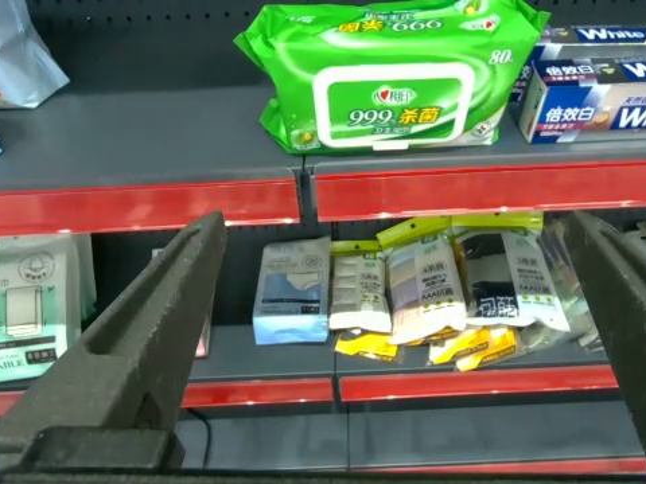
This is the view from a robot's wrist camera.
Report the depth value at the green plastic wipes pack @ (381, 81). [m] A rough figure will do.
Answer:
Seen from the camera, the green plastic wipes pack @ (381, 81) lies at a depth of 0.30 metres.
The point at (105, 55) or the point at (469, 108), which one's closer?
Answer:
Depth-wise, of the point at (469, 108) and the point at (105, 55), the nearer is the point at (469, 108).
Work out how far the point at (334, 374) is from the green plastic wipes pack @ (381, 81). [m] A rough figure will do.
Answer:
Going straight from the point at (334, 374) to the green plastic wipes pack @ (381, 81) covers 0.49 metres.
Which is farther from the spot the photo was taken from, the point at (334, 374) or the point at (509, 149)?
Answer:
Of the point at (334, 374) and the point at (509, 149), the one sitting further away is the point at (334, 374).
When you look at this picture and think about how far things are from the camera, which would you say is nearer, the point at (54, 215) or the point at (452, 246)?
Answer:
When the point at (54, 215) and the point at (452, 246) are compared by distance to the camera, the closer is the point at (54, 215).
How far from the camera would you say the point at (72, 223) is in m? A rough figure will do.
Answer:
In camera coordinates, the point at (72, 223) has a depth of 0.39 metres.
